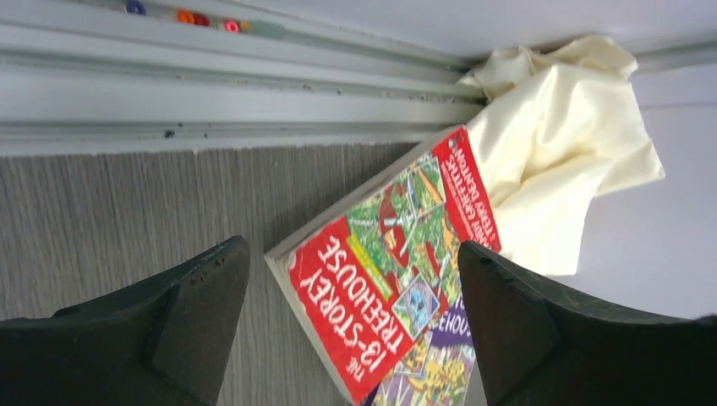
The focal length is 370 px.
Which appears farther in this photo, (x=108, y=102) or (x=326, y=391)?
(x=326, y=391)

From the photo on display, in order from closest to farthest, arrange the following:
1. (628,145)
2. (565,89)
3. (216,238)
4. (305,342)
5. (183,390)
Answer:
(183,390), (216,238), (305,342), (565,89), (628,145)

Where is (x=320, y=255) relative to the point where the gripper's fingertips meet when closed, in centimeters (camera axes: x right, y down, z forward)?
(-2.0, 1.3, 7.5)

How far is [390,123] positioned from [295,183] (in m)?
0.122

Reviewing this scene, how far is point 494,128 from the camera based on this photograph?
0.362 m

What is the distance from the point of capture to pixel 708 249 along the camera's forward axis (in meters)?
0.397

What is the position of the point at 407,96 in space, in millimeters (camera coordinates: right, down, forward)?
(46, -101, 338)

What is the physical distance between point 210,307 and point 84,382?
49 mm

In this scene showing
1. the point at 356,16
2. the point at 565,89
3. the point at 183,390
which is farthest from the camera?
the point at 565,89

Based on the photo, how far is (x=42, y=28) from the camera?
0.157m

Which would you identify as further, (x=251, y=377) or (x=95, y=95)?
(x=251, y=377)

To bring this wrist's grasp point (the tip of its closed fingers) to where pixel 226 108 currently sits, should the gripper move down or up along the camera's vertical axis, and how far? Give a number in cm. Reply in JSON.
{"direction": "up", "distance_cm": 7.4}

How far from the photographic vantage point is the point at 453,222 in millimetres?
306

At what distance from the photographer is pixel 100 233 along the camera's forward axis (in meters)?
0.163

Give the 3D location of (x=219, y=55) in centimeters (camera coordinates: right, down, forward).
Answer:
(-8.1, -8.7, 21.1)

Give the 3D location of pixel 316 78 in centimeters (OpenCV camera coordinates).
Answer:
(-3.0, -9.1, 26.2)

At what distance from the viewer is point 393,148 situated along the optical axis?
29.8cm

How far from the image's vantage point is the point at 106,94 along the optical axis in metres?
0.170

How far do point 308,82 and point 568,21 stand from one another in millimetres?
245

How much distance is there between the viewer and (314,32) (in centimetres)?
28.9

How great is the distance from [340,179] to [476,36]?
22.5 centimetres

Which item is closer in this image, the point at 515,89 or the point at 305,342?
the point at 305,342

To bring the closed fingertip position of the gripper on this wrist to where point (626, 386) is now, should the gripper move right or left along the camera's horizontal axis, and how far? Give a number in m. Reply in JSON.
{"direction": "right", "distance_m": 0.046}

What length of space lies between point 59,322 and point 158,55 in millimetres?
166

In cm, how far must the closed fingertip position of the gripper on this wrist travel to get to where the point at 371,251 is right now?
10.6

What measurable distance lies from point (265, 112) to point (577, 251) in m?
0.441

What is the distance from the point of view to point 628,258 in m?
0.451
